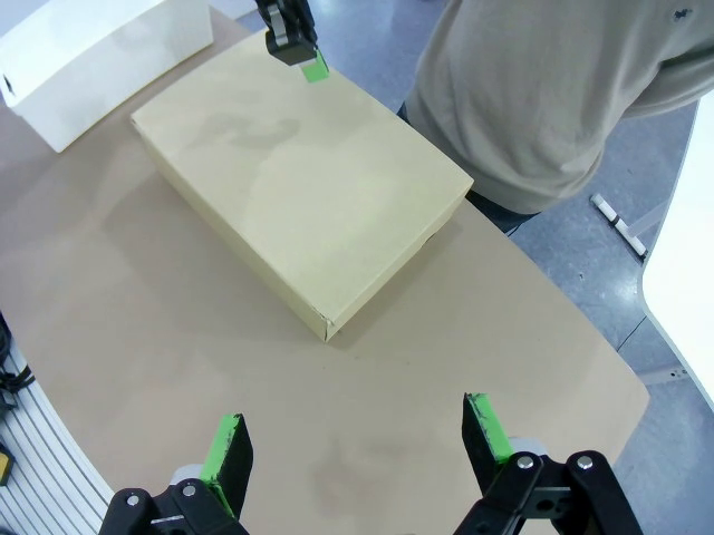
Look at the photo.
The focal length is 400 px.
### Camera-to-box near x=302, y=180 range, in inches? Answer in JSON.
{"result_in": 15.3}

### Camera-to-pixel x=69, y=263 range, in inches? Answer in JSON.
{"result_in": 18.1}

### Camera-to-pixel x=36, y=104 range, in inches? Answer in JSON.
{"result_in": 15.7}

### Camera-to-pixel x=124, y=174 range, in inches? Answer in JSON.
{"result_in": 19.9}

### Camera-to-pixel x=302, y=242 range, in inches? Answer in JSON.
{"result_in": 14.6}

